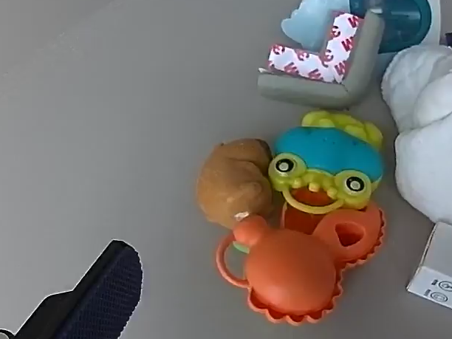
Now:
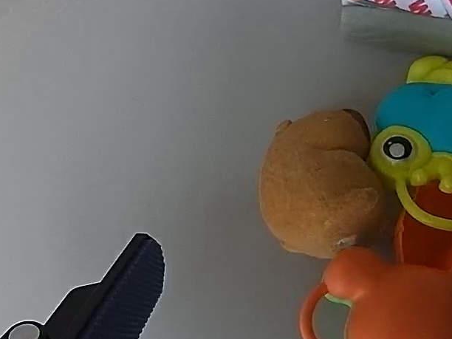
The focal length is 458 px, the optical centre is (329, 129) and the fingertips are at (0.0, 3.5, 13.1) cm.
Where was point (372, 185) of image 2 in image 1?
[259, 181]
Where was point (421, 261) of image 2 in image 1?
[294, 227]
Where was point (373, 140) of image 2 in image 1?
[271, 160]
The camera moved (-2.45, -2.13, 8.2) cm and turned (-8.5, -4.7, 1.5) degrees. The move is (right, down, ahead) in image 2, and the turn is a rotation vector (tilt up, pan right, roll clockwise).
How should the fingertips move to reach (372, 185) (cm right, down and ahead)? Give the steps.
Same point in image 1: (259, 181)
Lens distortion: small
Without the rotation = (259, 181) rotated by (8.5, 4.7, -1.5) degrees = (298, 114)
Shift in x = 298 - 372 = -74 px
Pixels from centre = 298 - 329 = -31 px
Depth = (focal length × move right - pixels from centre × move ahead) / shift = (458 × (-2.45) - (-31) × 8.2) / (-74) = (-1122.1 - (-254.2)) / (-74) = -867.9 / (-74) = 11.7 cm
Right of the camera = (x - centre x) × depth / focal length = (372 - 329) × 11.7 / 458 = 1.1 cm
Down from the camera = (y - centre y) × depth / focal length = (185 - 129) × 11.7 / 458 = 1.4 cm
Offset = (right, down, depth) - fingertips = (1.1, 1.4, 11.7) - (0.0, 3.5, 13.1) = (1.1, -2.1, -1.4) cm
Is that point where the fingertips would close? no
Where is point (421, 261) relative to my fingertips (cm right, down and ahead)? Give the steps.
Same point in image 1: (294, 227)
Lens distortion: small
Without the rotation = (294, 227) rotated by (8.5, 4.7, -1.5) degrees = (334, 158)
Shift in y = 158 - 261 = -103 px
Pixels from centre = 158 - 129 = 29 px
Depth = (focal length × move down - pixels from centre × move ahead) / shift = (458 × (-2.13) - 29 × 8.2) / (-103) = (-975.54 - 237.8) / (-103) = -1213.34 / (-103) = 11.8 cm
Right of the camera ≈ 2.5 cm
Down from the camera ≈ 3.5 cm
Offset = (right, down, depth) - fingertips = (2.5, 3.5, 11.8) - (0.0, 3.5, 13.1) = (2.5, 0.0, -1.3) cm
Is that point where the fingertips would close? maybe
